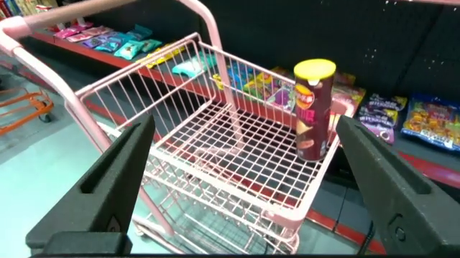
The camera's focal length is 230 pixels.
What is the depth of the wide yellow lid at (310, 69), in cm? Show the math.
Actual size ≈ 6.9 cm
Endpoints: (294, 69), (335, 69)
Apparent size = 335 − 294 = 41 px
Depth = focal length × actual size / apparent size = 230 × 6.9 / 41 = 38.7 cm
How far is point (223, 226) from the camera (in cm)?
102.9
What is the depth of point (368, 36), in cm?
79.0
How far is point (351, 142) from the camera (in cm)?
11.7
